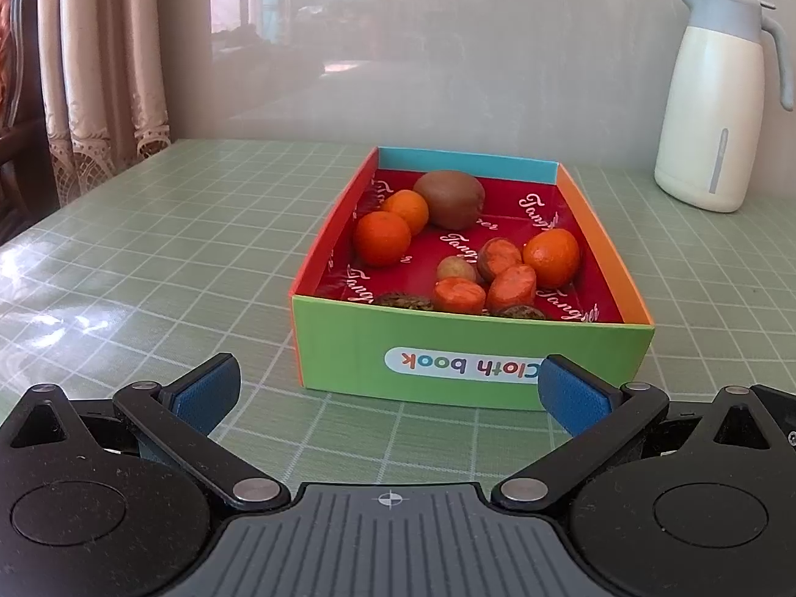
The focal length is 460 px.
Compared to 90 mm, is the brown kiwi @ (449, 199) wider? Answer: No.
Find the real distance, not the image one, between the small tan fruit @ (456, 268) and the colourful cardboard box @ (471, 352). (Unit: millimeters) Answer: ~99 mm.
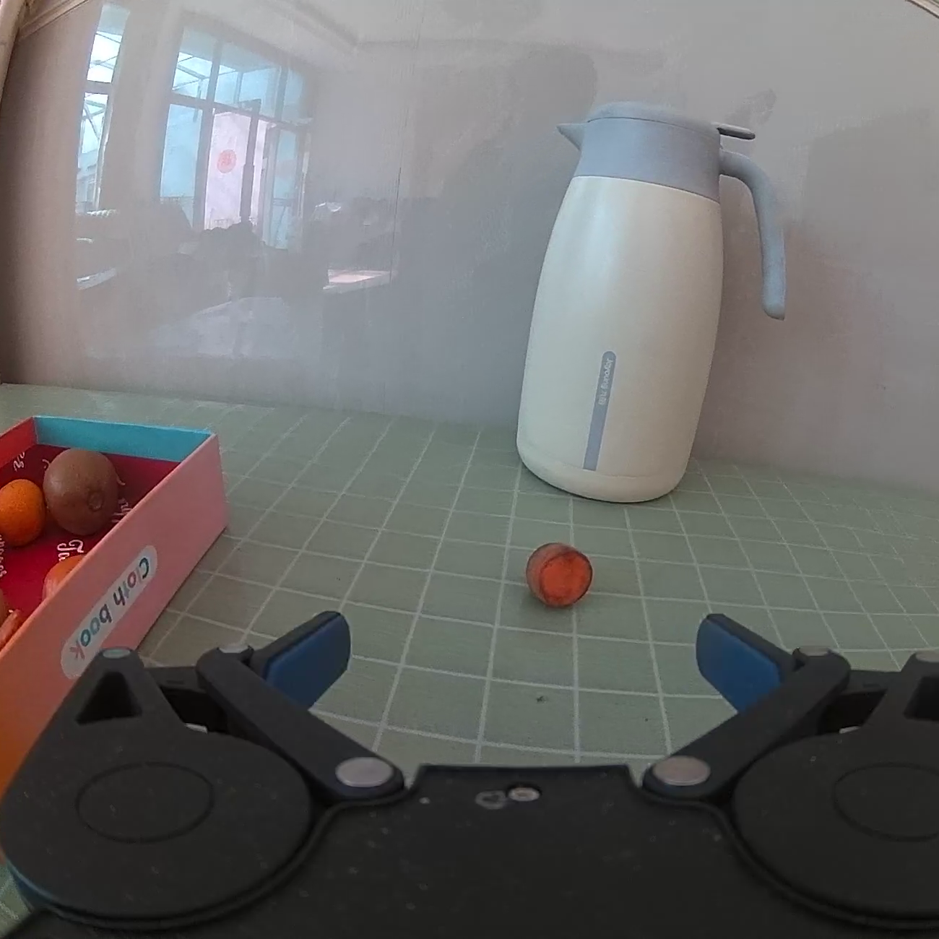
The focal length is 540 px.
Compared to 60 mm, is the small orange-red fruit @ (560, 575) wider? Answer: No.
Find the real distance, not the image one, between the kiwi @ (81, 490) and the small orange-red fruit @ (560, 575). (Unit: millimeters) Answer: ~270 mm.
